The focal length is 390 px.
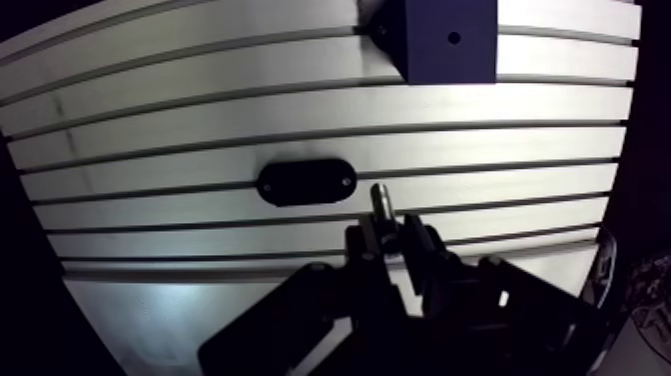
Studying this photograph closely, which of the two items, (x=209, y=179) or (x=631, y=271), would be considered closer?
(x=209, y=179)

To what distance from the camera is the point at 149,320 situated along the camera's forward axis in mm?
520

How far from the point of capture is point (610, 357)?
6.563 ft

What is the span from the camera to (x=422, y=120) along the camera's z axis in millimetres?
367

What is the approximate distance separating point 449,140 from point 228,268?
0.31 meters

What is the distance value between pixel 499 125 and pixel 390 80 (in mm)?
129

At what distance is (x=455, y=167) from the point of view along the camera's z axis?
0.40 m

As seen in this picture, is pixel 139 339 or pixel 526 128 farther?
pixel 139 339

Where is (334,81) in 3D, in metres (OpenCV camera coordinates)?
(0.012, -0.105, 0.357)

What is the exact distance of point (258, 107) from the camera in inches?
14.41

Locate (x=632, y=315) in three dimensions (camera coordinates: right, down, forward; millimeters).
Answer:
(1807, 717, 1589)

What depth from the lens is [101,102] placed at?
1.182 feet

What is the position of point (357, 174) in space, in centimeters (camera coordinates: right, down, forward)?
(3.9, -1.8, 40.4)

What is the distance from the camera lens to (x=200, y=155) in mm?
393

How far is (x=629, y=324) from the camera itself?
1.82m

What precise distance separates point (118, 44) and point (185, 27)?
78mm

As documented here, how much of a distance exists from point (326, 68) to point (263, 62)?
0.06 m

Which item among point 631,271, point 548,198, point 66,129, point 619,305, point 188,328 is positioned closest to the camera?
point 66,129

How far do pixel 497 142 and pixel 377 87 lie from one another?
0.14 m

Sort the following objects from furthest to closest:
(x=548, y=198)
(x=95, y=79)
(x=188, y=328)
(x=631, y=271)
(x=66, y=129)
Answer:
(x=631, y=271)
(x=188, y=328)
(x=548, y=198)
(x=66, y=129)
(x=95, y=79)

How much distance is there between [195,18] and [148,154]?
0.16 metres

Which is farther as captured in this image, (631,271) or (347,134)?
(631,271)

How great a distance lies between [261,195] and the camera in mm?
404
